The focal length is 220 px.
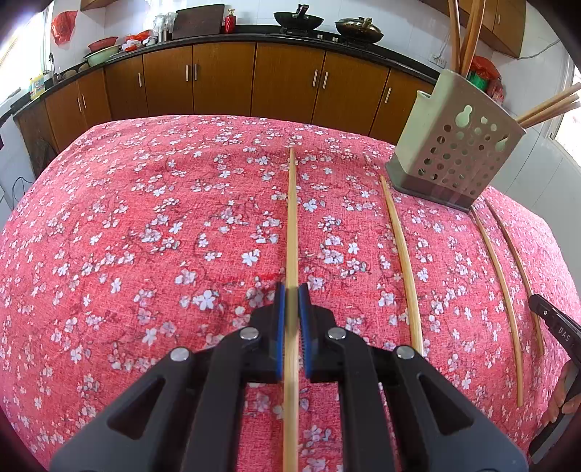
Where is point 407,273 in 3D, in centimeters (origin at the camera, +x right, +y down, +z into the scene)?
(8.6, 2.7, 14.5)

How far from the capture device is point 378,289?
5.46 inches

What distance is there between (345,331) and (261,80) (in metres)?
1.364

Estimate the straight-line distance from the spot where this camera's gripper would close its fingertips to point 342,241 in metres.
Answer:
0.058

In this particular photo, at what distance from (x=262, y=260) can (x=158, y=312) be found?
0.240 ft

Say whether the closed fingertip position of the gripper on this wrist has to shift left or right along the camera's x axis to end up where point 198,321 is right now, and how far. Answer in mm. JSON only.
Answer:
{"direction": "left", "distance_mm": 50}

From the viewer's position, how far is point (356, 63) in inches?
36.34

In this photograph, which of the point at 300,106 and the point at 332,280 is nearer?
the point at 332,280

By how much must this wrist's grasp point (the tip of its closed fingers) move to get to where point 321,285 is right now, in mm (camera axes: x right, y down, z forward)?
(20, -5, 6)

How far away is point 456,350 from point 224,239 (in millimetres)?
187

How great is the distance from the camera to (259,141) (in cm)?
23.7

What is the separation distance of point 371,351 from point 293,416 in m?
0.055

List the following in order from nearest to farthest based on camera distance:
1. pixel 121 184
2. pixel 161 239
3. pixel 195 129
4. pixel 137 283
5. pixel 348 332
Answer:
pixel 348 332 < pixel 137 283 < pixel 161 239 < pixel 121 184 < pixel 195 129

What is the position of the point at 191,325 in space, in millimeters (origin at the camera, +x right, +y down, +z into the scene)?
(-54, 49, 107)

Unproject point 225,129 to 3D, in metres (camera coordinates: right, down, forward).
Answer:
(-0.080, -0.136, 0.250)

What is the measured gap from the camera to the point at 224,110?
1.201 m

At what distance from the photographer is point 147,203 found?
157mm

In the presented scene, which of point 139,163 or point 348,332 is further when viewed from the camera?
point 139,163

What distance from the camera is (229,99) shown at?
1142mm

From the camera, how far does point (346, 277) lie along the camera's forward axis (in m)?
0.142

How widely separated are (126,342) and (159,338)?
23mm

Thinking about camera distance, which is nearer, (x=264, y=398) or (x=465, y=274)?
(x=264, y=398)

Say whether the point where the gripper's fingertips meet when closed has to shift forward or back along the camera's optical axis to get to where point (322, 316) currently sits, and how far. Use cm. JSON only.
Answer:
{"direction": "back", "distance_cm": 4.3}

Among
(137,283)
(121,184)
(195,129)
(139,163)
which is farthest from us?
(195,129)

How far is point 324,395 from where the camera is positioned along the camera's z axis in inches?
3.71

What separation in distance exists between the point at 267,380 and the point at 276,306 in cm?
3.6

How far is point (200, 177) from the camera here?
0.185 meters
